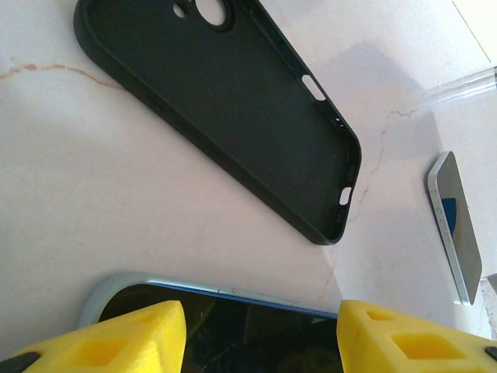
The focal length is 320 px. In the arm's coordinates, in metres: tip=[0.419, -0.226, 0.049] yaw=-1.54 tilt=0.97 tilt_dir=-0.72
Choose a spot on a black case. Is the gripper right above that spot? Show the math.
Black case: at (225, 84)
Where the gripper would land: (204, 308)
Offset right in the picture ≈ 0.008 m
Offset up in the picture ≈ 0.089 m
Picture right, in the arm's axes = (cos(yaw), sin(yaw)) = (cos(-1.54), sin(-1.54)) = (0.031, -1.000)
Picture up, in the arm's axes = (-sin(yaw), cos(yaw)) = (1.000, 0.031)
Move = offset right × picture right + offset up × picture up = 0.008 × (0.031, -1.000) + 0.089 × (1.000, 0.031) = (0.089, -0.005) m
Target = tip + move = (0.419, -0.226) + (0.089, -0.005) = (0.508, -0.231) m
Distance to move = √(0.089² + (-0.005)²) = 0.089 m
Lined up (within 0.02 m)? 0.089 ≥ 0.02, so no
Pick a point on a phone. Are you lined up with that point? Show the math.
Phone: at (444, 184)
Where the gripper would land: (204, 308)
Offset right in the picture ≈ 0.259 m
Offset up in the picture ≈ 0.083 m
Picture right, in the arm's axes = (cos(yaw), sin(yaw)) = (cos(-1.54), sin(-1.54)) = (0.031, -1.000)
Picture up, in the arm's axes = (-sin(yaw), cos(yaw)) = (1.000, 0.031)
Move = offset right × picture right + offset up × picture up = 0.259 × (0.031, -1.000) + 0.083 × (1.000, 0.031) = (0.091, -0.256) m
Target = tip + move = (0.419, -0.226) + (0.091, -0.256) = (0.510, -0.482) m
Distance to move = √(0.091² + (-0.256)²) = 0.272 m
Lined up (within 0.02 m)? 0.272 ≥ 0.02, so no
